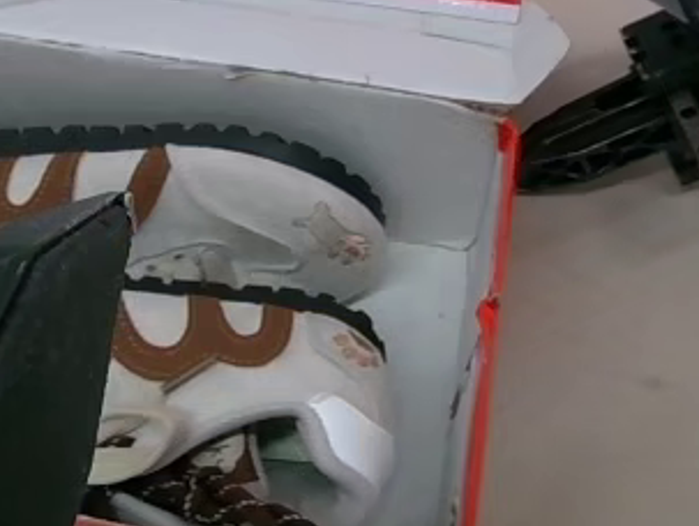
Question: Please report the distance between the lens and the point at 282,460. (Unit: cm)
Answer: 25.8 cm

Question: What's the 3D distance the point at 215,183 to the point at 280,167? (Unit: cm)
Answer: 2.1 cm

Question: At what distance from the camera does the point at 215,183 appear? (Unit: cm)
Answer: 29.2 cm

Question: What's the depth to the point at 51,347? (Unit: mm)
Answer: 79 mm

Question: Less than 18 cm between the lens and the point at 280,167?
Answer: no

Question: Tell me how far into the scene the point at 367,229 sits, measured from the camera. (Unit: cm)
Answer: 30.7 cm

